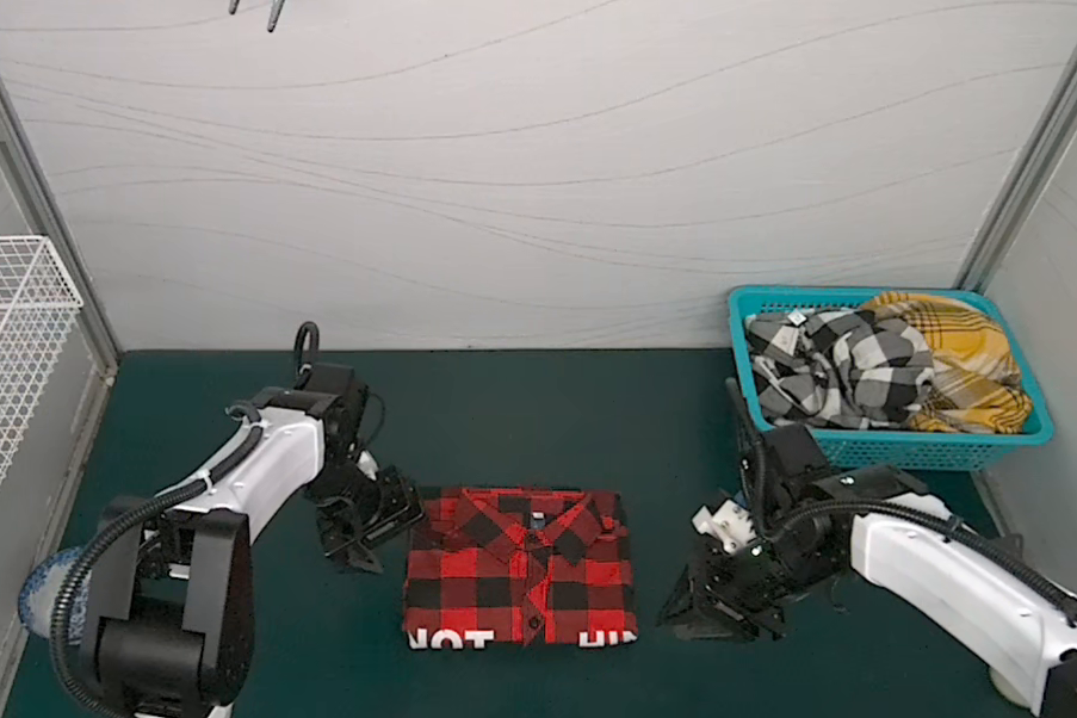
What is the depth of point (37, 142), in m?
1.020
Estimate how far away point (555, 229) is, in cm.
112.8
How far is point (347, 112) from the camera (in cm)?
99.3
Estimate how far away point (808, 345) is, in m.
1.156
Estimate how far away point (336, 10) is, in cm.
90.2
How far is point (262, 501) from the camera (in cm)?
62.5
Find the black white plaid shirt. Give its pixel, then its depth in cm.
(887, 364), 106.5 cm
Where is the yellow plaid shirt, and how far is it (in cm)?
(976, 383), 107.0 cm
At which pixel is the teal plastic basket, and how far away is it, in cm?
(889, 377), 105.3 cm
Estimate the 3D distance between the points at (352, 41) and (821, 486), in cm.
65.7
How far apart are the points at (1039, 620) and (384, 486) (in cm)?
58.5
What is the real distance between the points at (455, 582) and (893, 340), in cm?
62.3
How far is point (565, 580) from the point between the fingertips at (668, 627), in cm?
14.3
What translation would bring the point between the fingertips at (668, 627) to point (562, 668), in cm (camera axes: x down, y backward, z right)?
6.4, -8.9, -9.7
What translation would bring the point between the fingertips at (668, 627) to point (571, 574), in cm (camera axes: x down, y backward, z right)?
-3.2, -12.3, -8.3
